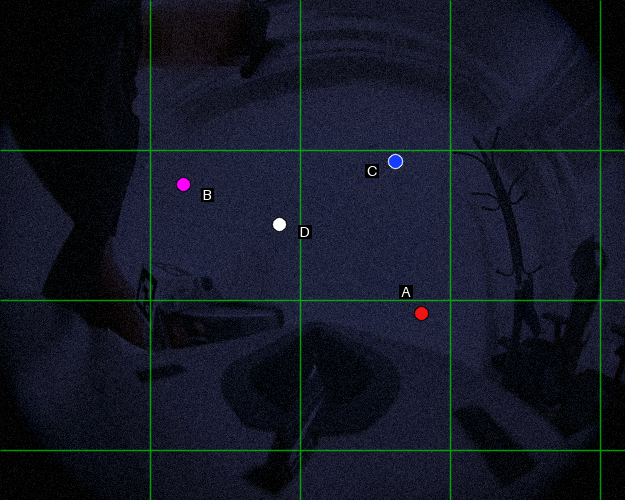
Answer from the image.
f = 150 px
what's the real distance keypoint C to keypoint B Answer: approximately 149.9 cm
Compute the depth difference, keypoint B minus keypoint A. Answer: approximately 26.4 cm
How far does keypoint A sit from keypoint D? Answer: approximately 84.9 cm
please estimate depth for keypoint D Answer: approximately 73.6 cm
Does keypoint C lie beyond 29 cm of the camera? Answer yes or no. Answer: yes
